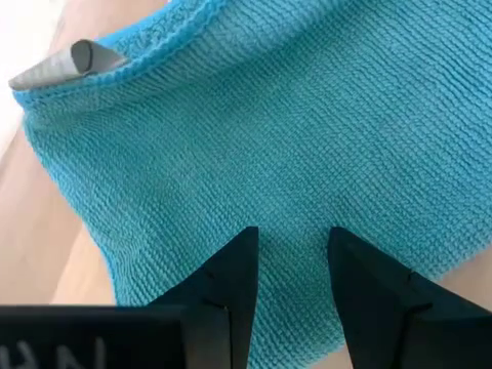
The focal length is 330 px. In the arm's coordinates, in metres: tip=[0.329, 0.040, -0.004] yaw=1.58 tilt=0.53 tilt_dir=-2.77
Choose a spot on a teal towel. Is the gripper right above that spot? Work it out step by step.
Teal towel: at (379, 117)
Going straight down, the gripper lands at: (295, 245)
Offset right in the image ≈ 0.029 m
Offset up in the image ≈ 0.042 m
Image right, in the arm's axes = (cos(yaw), sin(yaw)) = (cos(1.58), sin(1.58)) = (-0.009, 1.000)
Image up, in the arm's axes = (-sin(yaw), cos(yaw)) = (-1.000, -0.009)
Move = offset right · image right + offset up · image up = 0.029 · (-0.009, 1.000) + 0.042 · (-1.000, -0.009) = (-0.042, 0.029) m
Goal = tip + move = (0.329, 0.040) + (-0.042, 0.029) = (0.287, 0.069) m
Length of the move = √((-0.042)² + 0.029²) = 0.051 m
Lined up (within 0.02 m)? 0.051 ≥ 0.02, so no
